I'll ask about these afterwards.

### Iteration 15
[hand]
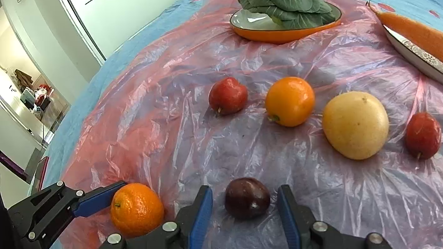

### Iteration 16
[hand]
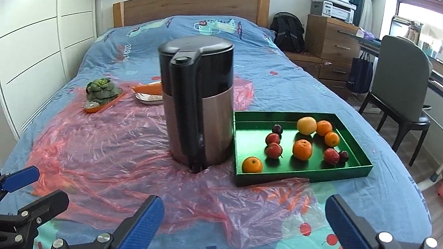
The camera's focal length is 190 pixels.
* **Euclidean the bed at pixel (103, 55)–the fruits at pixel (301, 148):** 1.403 m
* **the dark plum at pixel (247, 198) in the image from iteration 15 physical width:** 0.028 m
